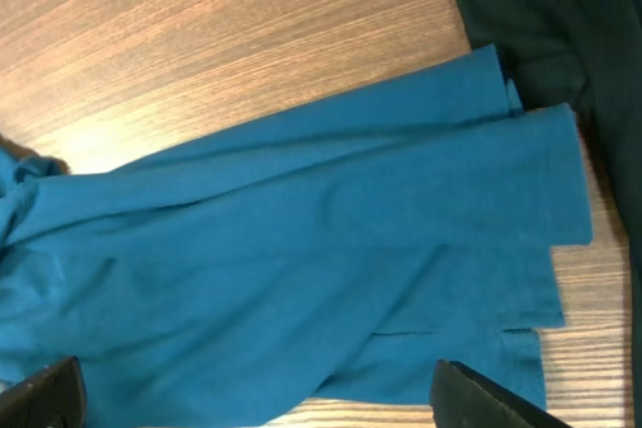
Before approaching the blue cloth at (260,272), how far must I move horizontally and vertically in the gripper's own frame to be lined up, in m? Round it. 0.01 m left; 0.11 m down.
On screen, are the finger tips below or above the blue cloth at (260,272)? Below.
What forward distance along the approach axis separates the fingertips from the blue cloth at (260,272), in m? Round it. 0.24 m forward.
